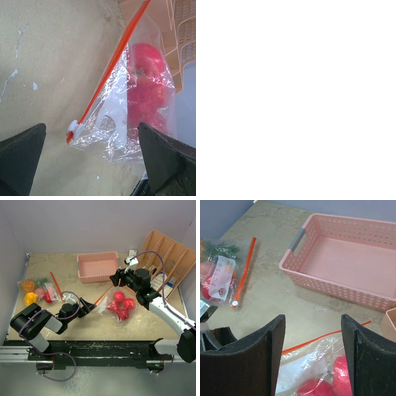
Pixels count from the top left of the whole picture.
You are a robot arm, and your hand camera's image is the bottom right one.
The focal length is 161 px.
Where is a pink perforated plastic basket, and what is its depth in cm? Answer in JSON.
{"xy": [352, 292], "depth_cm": 35.2}
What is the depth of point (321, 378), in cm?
33.8
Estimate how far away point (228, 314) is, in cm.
47.4
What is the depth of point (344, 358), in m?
0.299
